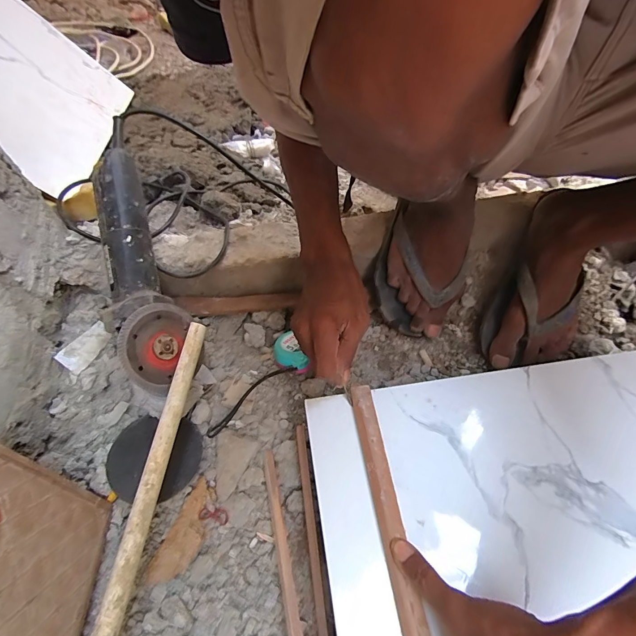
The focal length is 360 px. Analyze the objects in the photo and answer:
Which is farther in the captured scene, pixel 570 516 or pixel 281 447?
pixel 281 447

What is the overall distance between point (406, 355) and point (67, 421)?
17.03 inches

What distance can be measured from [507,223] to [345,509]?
1.499ft

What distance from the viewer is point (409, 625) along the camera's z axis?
271mm

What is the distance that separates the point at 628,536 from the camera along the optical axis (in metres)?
0.309

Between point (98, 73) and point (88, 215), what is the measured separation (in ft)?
1.566

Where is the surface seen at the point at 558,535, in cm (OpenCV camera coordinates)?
(20.5, 18.6, 31.1)

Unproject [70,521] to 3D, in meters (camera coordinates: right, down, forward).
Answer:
(-0.231, 0.189, 0.325)

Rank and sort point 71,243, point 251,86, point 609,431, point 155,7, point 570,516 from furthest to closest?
point 155,7, point 71,243, point 609,431, point 570,516, point 251,86

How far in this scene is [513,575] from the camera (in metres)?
0.296

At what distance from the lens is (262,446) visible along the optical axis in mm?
441

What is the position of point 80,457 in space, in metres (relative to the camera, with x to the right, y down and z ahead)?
(-0.268, 0.157, 0.395)

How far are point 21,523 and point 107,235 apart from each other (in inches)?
11.71

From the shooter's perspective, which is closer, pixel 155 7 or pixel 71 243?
pixel 71 243

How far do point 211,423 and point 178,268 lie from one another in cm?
20.9

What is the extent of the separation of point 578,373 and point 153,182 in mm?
658

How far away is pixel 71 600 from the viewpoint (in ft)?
0.995

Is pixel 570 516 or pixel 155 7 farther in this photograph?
pixel 155 7

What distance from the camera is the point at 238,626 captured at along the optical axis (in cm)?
35.0

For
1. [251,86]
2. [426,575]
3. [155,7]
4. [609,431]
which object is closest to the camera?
[251,86]

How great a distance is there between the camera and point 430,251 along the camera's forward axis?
46.0 centimetres

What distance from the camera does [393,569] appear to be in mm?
293

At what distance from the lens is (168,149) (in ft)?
2.289
